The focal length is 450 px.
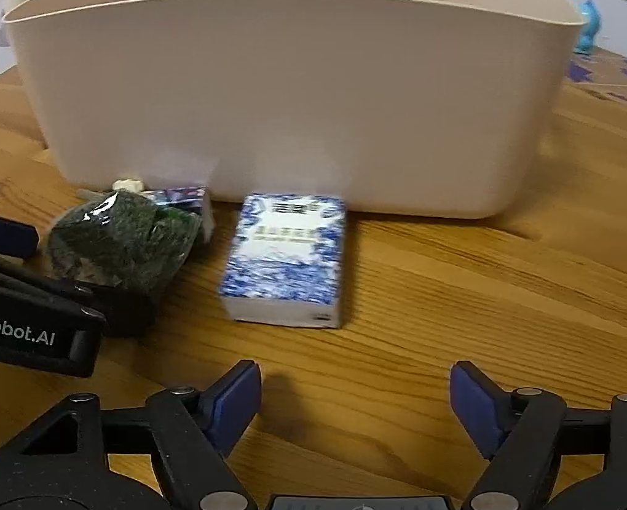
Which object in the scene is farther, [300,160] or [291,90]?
[300,160]

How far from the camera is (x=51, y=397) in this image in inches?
6.49

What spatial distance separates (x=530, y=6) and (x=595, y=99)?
193 millimetres

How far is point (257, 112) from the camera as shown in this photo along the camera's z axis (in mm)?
189

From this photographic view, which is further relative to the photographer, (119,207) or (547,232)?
(547,232)

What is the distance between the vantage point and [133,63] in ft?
0.575

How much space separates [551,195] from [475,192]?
0.083 m

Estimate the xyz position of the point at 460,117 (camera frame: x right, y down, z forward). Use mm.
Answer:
(60, -58, 179)

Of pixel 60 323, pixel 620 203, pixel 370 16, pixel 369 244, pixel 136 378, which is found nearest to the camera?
pixel 60 323

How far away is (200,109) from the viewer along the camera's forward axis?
0.624 ft

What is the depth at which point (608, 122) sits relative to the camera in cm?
33.5

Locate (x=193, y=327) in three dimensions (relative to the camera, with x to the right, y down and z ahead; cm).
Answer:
(-5.2, 3.1, 19.1)

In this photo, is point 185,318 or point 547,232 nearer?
point 185,318

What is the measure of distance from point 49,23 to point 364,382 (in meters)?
0.207

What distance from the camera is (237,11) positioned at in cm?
15.3

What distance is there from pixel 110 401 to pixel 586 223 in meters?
0.266

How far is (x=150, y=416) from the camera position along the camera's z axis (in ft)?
0.280

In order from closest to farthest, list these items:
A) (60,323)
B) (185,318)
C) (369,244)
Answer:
(60,323), (185,318), (369,244)

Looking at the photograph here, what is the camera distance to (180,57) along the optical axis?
171mm

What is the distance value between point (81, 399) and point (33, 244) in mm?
172

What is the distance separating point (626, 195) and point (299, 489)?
0.277 meters

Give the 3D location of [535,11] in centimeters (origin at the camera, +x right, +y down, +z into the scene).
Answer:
(12.7, -14.6, 22.2)

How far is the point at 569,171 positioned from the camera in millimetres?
276
